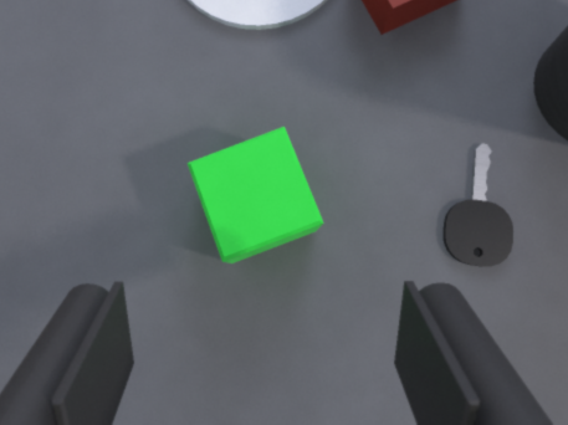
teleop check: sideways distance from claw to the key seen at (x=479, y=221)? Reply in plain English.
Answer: The lateral move that lines the hand up with the key seen at (x=479, y=221) is 9.2 centimetres to the right.
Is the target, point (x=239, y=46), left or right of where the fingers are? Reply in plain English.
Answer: In the photo, point (x=239, y=46) is found to the left of the gripper.
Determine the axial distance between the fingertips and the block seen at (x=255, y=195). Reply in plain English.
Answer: Counting only the direction the gripper points, the block seen at (x=255, y=195) is ahead of the jaw tips by 6.5 centimetres.
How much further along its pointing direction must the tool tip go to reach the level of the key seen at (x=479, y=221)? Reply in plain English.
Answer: The approach depth from the fingertips to the key seen at (x=479, y=221) is about 8.9 centimetres.
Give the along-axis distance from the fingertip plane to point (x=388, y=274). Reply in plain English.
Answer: The forward offset of point (x=388, y=274) from the gripper's fingertips along the tool axis is 8.1 centimetres.
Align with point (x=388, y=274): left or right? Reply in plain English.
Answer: Point (x=388, y=274) is positioned to the gripper's right.
